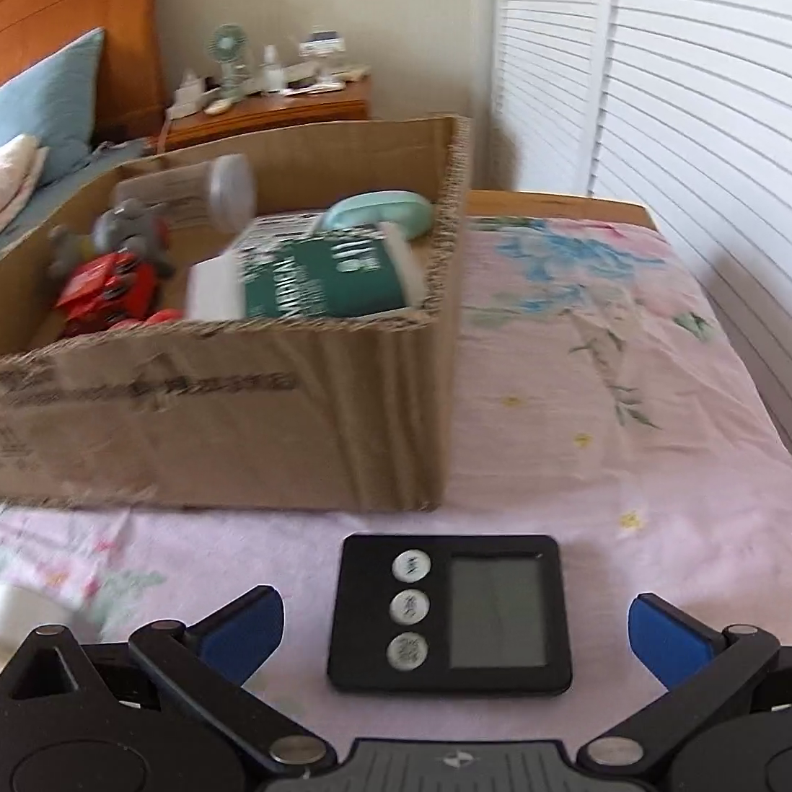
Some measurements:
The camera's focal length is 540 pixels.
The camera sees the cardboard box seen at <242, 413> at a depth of 13.7 centimetres.
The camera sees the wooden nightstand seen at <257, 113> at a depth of 83.9 centimetres.
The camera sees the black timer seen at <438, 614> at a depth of 15.0 centimetres.
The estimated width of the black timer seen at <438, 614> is 6.7 centimetres.
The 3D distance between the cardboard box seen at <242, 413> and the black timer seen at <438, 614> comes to 7.8 centimetres.
